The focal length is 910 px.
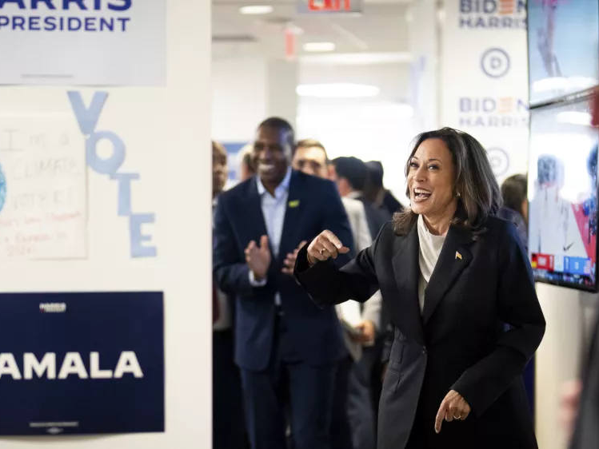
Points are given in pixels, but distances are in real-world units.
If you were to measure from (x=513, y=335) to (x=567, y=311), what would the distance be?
1161 mm

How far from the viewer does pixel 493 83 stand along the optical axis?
7.86 m

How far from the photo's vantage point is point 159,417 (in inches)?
109

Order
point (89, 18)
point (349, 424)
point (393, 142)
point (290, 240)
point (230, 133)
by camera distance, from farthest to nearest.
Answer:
point (393, 142) → point (230, 133) → point (349, 424) → point (290, 240) → point (89, 18)

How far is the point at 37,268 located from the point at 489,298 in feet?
4.62

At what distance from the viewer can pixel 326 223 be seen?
4201 millimetres

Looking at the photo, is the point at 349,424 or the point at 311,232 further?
the point at 349,424

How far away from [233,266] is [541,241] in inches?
54.2

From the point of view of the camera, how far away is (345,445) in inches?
201

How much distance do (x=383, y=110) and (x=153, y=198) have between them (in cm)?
1910

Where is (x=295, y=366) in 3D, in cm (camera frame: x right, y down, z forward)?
(-2, 63, 409)

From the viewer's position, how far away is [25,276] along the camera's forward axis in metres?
2.70

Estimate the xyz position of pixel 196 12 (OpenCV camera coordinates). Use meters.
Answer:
(-0.31, -0.63, 2.70)

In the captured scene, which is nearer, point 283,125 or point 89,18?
point 89,18

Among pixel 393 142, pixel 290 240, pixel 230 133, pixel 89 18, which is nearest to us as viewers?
pixel 89 18

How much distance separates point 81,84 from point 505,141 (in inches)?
220

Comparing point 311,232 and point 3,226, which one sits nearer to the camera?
point 3,226

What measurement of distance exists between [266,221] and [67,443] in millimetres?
1763

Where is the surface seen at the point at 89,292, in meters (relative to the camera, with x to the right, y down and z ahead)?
(-0.63, 0.20, 2.71)

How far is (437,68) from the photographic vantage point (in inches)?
326

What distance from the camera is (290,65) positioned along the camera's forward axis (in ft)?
47.0

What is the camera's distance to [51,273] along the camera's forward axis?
106 inches

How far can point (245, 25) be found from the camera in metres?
12.3
